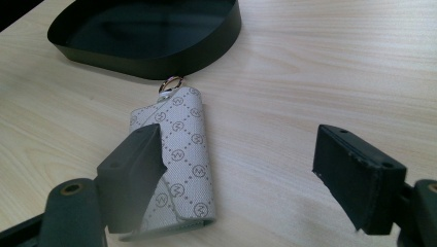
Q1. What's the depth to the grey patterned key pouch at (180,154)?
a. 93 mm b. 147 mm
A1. b

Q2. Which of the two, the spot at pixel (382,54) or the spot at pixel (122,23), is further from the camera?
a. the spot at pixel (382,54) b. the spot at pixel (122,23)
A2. b

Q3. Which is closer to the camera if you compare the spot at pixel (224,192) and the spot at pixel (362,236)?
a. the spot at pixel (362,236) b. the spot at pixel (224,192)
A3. a

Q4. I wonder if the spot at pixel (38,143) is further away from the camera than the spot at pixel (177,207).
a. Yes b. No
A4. a

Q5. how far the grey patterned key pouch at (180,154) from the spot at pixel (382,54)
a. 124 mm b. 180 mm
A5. b

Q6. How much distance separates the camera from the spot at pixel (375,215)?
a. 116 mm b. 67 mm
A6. b

